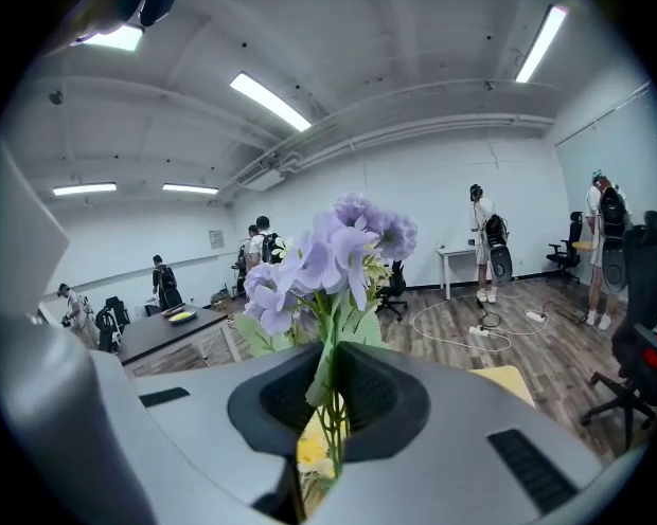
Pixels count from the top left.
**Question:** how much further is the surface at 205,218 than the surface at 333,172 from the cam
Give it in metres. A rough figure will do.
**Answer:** 1.0 metres

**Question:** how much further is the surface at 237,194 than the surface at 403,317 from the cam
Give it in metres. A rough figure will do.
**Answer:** 2.8 metres

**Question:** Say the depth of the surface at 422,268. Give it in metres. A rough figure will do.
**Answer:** 2.9 metres

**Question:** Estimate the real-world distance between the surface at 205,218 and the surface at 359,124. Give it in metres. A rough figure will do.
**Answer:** 5.2 metres

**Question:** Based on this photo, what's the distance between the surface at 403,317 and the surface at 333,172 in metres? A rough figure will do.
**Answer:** 3.4 metres

